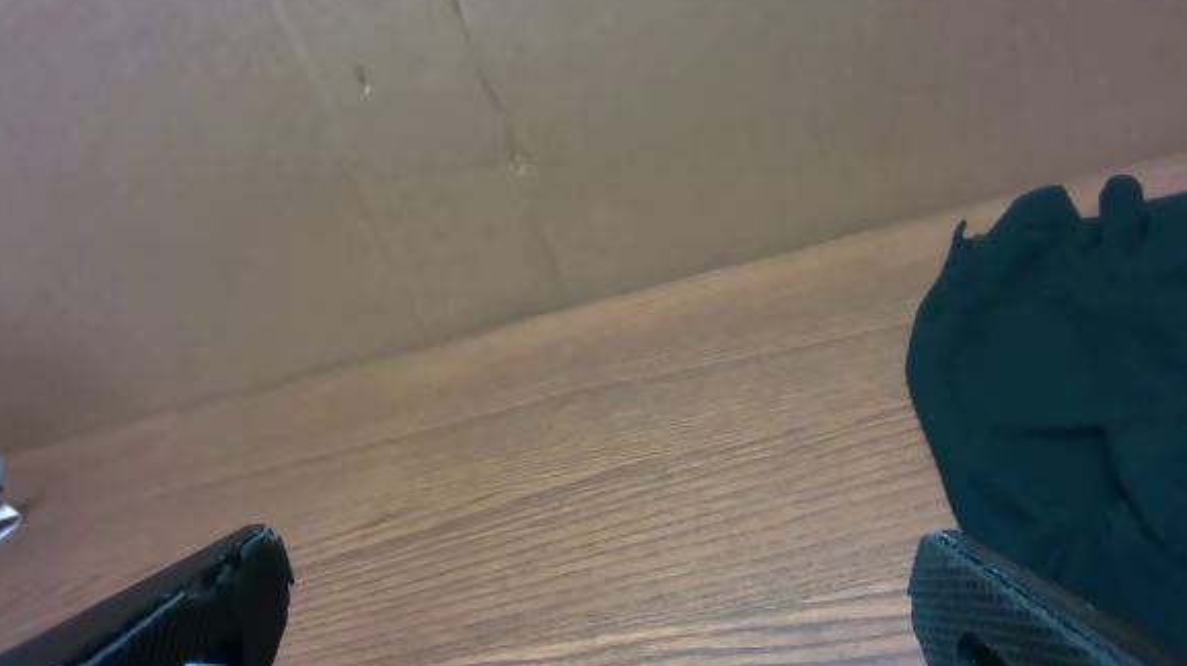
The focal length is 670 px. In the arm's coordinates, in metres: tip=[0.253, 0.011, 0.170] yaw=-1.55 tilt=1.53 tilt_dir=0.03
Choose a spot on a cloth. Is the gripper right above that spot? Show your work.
Cloth: pixel (1087, 356)
Going straight down, the gripper lands: below the picture
Gap right in the picture ≈ 0.223 m
Gap up in the picture ≈ 0.246 m
Picture right, in the arm's axes = (cos(yaw), sin(yaw)) = (cos(-1.55), sin(-1.55)) = (0.021, -1.000)
Picture up, in the arm's axes = (-sin(yaw), cos(yaw)) = (1.000, 0.021)
Move = gap right × picture right + gap up × picture up = 0.223 × (0.021, -1.000) + 0.246 × (1.000, 0.021) = (0.251, -0.218) m
Target = tip + move = (0.253, 0.011) + (0.251, -0.218) = (0.504, -0.207) m
Length of the move = √(0.251² + (-0.218)²) = 0.332 m
Lined up (within 0.02 m)? 0.332 ≥ 0.02, so no
